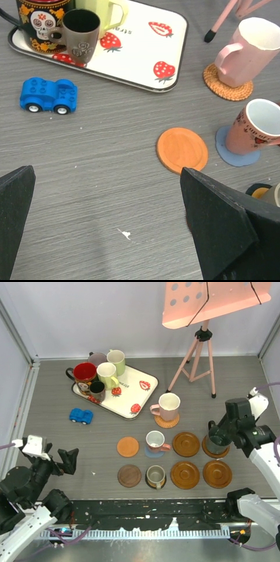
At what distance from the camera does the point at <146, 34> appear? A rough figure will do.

Roughly 0.58 meters

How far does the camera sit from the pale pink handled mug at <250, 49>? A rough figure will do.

Roughly 0.45 meters

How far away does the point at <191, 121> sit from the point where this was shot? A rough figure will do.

Roughly 0.49 meters

